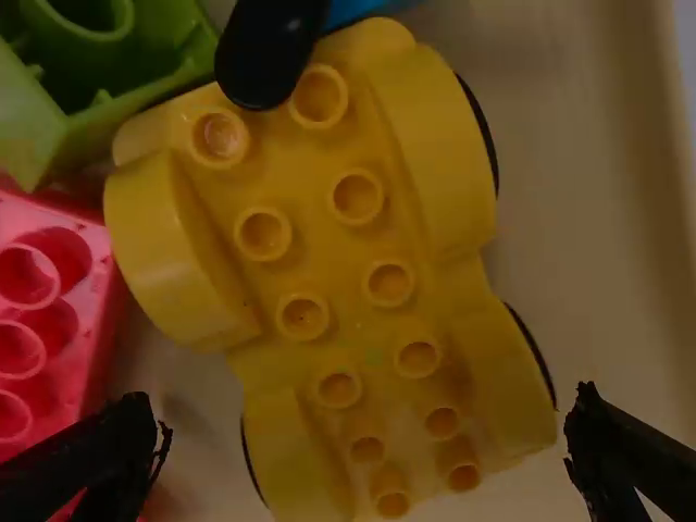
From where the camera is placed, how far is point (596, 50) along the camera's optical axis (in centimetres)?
8.7

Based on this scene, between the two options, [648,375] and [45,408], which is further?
[648,375]

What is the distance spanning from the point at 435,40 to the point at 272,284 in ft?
0.190

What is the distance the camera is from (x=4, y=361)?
0.083 meters

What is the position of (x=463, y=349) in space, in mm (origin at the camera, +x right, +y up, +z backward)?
(20, -16, -80)

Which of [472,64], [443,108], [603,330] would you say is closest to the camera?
[443,108]

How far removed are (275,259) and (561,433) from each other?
3.87 inches

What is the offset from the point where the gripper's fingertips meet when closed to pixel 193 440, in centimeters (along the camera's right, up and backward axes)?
(-4.3, -1.1, -1.4)

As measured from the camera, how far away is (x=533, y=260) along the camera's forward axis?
0.102 meters

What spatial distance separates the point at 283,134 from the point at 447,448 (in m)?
0.069

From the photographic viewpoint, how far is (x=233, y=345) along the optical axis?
0.253 ft

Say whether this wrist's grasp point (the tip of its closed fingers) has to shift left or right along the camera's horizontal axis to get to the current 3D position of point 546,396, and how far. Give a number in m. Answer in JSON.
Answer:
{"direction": "right", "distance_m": 0.036}

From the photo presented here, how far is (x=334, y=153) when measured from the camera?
0.230 ft

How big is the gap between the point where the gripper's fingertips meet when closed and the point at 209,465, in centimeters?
4.7

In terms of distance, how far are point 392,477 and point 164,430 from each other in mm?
58

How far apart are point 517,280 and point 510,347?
0.029 meters

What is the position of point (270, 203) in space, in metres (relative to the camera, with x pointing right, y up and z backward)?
(-0.015, 0.010, -0.071)

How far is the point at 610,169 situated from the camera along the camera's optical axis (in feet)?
0.315

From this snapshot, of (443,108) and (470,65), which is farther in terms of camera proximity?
(470,65)

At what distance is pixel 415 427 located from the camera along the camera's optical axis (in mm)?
86

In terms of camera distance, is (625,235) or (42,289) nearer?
(42,289)

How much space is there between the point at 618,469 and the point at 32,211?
117 mm

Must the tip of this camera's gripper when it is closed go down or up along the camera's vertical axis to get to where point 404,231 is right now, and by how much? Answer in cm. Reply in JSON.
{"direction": "up", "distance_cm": 4.0}

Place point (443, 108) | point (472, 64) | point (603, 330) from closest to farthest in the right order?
1. point (443, 108)
2. point (472, 64)
3. point (603, 330)

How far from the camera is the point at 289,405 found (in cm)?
7.9

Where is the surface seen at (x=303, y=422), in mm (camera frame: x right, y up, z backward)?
(-10, -29, -79)

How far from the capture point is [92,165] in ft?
0.281
